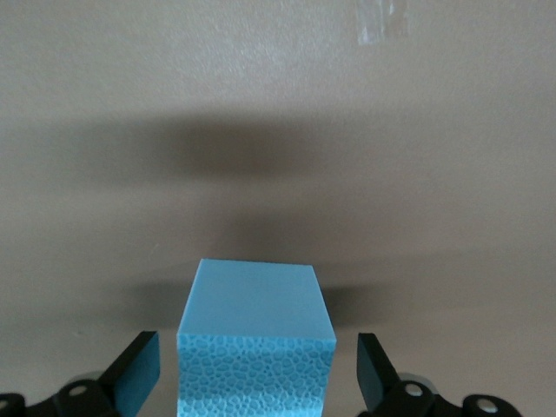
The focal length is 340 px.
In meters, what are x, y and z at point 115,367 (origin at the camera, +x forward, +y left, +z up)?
(0.118, 0.059, -0.055)

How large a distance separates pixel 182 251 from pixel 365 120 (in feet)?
0.37

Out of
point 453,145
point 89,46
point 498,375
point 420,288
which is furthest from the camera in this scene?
point 498,375

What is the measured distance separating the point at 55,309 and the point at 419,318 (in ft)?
0.68

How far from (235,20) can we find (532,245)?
7.77 inches

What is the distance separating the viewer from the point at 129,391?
0.399ft

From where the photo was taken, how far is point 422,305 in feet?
0.65

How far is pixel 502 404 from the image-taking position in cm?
9.4

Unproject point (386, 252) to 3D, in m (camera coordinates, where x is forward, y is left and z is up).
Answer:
(0.185, -0.058, -0.022)

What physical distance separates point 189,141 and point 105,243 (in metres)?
0.07

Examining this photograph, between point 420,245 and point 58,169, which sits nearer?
point 58,169

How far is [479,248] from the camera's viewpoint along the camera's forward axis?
0.19 m

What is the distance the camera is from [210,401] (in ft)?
0.43

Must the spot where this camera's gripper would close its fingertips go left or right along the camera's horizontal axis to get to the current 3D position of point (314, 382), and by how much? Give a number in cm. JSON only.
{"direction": "right", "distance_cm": 2.4}

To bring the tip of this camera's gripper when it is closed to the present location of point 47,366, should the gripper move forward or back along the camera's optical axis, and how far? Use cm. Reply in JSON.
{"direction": "forward", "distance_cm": 2.7}

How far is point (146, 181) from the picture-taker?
16.2 cm

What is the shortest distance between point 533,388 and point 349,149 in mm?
214

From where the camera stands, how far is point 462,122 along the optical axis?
0.539 ft

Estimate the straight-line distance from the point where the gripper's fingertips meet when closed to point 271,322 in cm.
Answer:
3.5

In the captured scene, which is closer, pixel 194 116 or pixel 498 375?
pixel 194 116

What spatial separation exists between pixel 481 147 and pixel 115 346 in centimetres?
22.6

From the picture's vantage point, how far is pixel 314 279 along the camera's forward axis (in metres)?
0.17

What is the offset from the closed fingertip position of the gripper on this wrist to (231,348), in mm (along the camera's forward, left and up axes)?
(-39, 8, 11)

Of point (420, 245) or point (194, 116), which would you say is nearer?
point (194, 116)

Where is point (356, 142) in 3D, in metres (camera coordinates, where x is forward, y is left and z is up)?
(0.164, -0.037, 0.034)

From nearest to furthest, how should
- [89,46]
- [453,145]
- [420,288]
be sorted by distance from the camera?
1. [89,46]
2. [453,145]
3. [420,288]

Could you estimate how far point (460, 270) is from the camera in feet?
0.63
